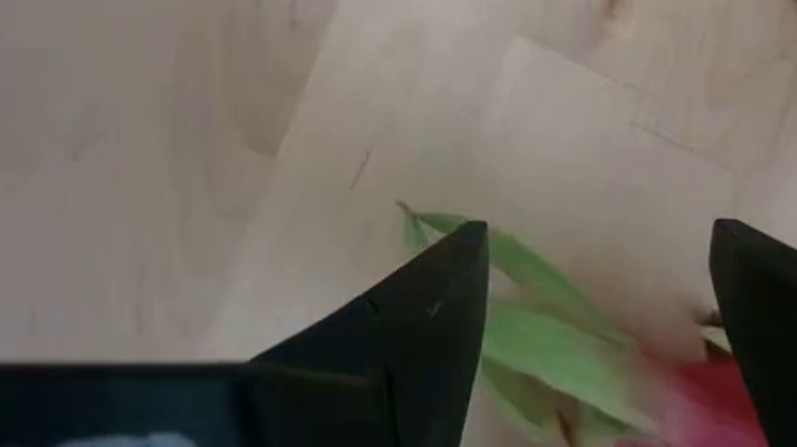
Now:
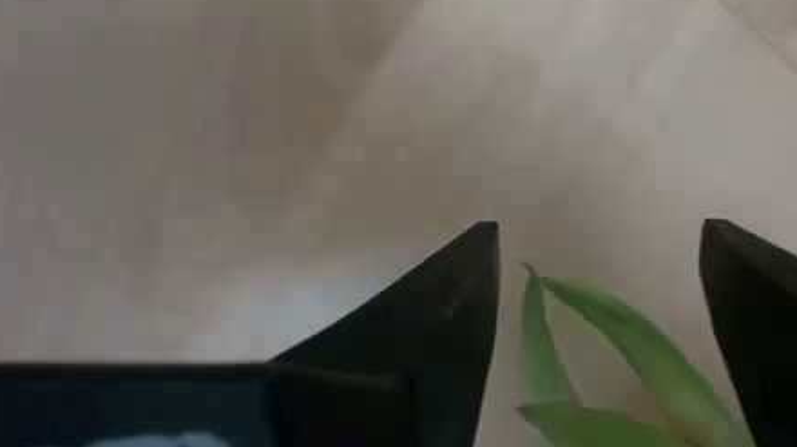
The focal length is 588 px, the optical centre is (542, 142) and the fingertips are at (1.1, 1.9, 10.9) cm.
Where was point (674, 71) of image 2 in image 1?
[509, 97]
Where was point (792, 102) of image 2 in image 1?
[610, 98]
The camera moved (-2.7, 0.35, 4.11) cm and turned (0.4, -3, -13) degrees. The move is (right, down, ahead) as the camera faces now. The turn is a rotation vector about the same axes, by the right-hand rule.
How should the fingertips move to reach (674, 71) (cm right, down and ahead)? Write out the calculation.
In image 1: (509, 97)
Lens distortion: small
Without the rotation = (509, 97) rotated by (-0.4, 3, 13) degrees = (550, 98)
Disparity in x = 550 − 674 = -124 px
Pixels from centre = 550 − 542 = 8 px
Depth = (focal length × move right − pixels from centre × move ahead) ÷ disparity = (588 × (-2.7) − 8 × 4.11) ÷ (-124) = (-1587.6 − 32.88) ÷ (-124) = -1620.48 ÷ (-124) = 13.1 cm
Right of the camera = (x − centre x) × depth ÷ focal length = (674 − 542) × 13.1 ÷ 588 = 2.9 cm
Down from the camera = (y − centre y) × depth ÷ focal length = (71 − 142) × 13.1 ÷ 588 = -1.6 cm
From the fingertips = (right, down, depth) − fingertips = (2.9, -1.6, 13.1) − (1.1, 1.9, 10.9) = (1.8, -3.5, 2.2) cm
Between the fingers? no
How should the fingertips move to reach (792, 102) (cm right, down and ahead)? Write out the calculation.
In image 1: (610, 98)
Lens distortion: small
Without the rotation = (610, 98) rotated by (-0.4, 3, 13) degrees = (649, 122)
Disparity in x = 649 − 792 = -143 px
Pixels from centre = 649 − 542 = 107 px
Depth = (focal length × move right − pixels from centre × move ahead) ÷ disparity = (588 × (-2.7) − 107 × 4.11) ÷ (-143) = (-1587.6 − 439.77) ÷ (-143) = -2027.37 ÷ (-143) = 14.2 cm
Right of the camera = (x − centre x) × depth ÷ focal length = (792 − 542) × 14.2 ÷ 588 = 6.0 cm
Down from the camera = (y − centre y) × depth ÷ focal length = (102 − 142) × 14.2 ÷ 588 = -1.0 cm
From the fingertips = (right, down, depth) − fingertips = (6.0, -1.0, 14.2) − (1.1, 1.9, 10.9) = (4.9, -2.9, 3.3) cm
Between the fingers? no
